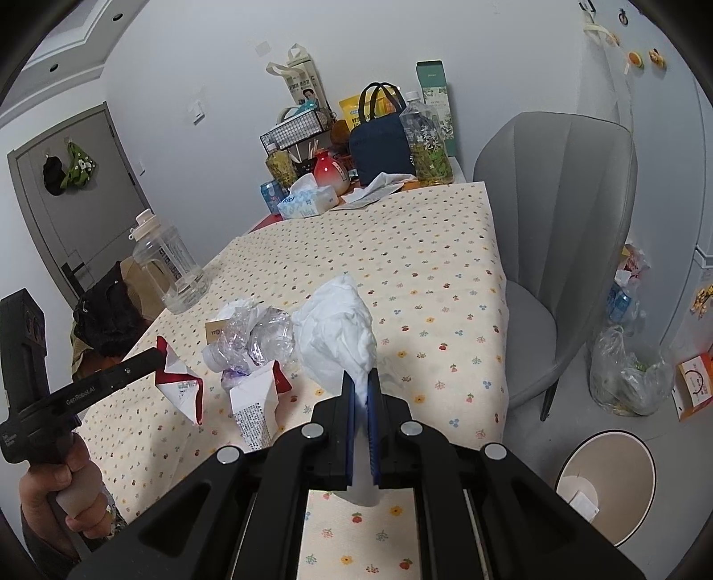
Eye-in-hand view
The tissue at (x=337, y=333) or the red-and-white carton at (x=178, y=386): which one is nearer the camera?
The tissue.

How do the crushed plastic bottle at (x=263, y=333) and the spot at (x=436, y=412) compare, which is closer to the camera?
The spot at (x=436, y=412).

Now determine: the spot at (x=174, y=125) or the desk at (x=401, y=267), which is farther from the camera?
The spot at (x=174, y=125).

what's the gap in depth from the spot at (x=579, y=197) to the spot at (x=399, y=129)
About 0.191m.

